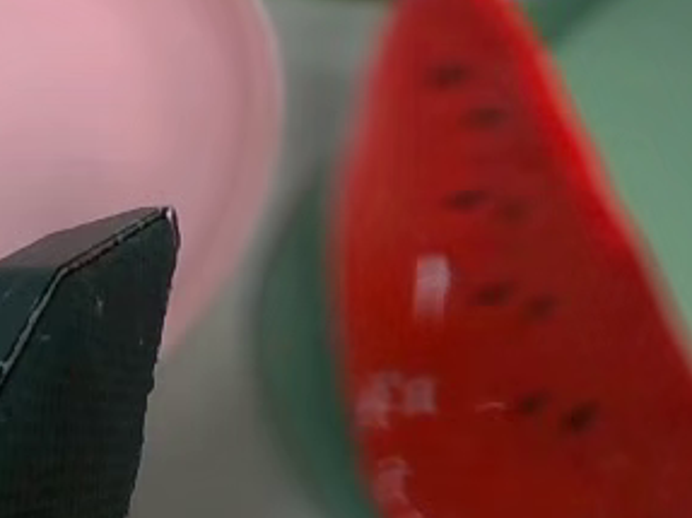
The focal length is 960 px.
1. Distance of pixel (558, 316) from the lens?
About 0.138 meters.
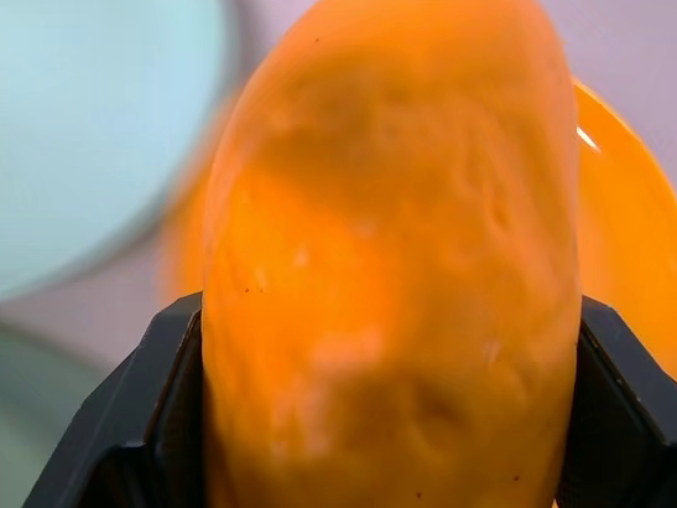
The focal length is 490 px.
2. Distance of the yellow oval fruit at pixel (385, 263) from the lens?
About 0.058 meters.
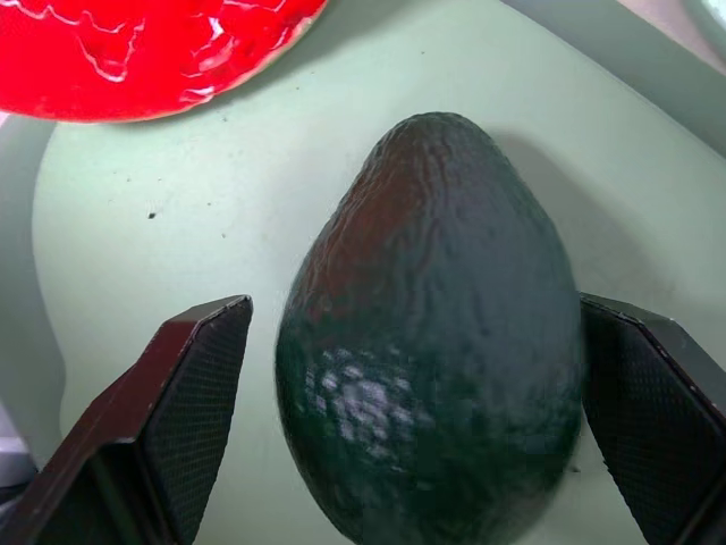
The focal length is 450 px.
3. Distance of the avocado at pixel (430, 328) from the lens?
About 0.065 meters.
